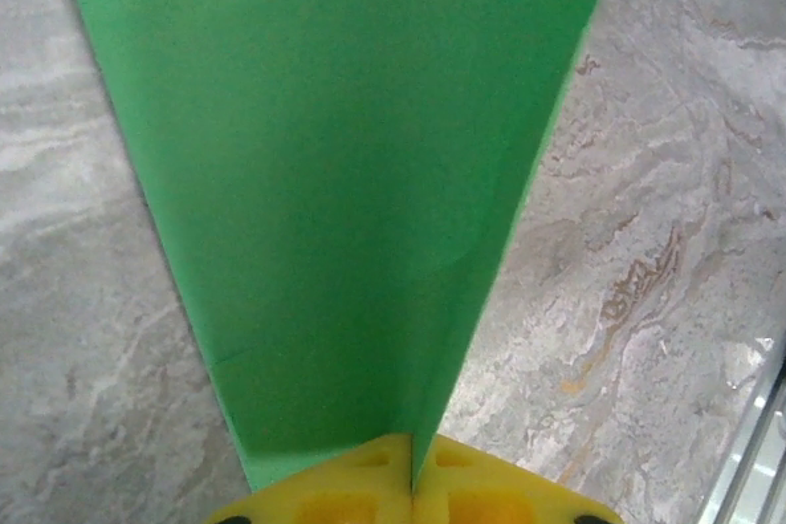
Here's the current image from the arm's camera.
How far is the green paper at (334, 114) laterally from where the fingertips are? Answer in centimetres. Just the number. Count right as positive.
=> -1.4
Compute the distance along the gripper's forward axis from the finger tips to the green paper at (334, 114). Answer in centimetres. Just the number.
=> 3.2
